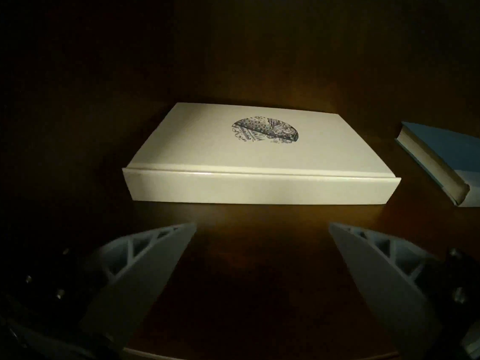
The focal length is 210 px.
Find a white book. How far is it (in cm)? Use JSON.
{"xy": [210, 153], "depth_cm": 17.9}
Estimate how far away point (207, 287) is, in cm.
12.1
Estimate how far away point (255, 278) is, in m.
0.129
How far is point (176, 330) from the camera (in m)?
0.098
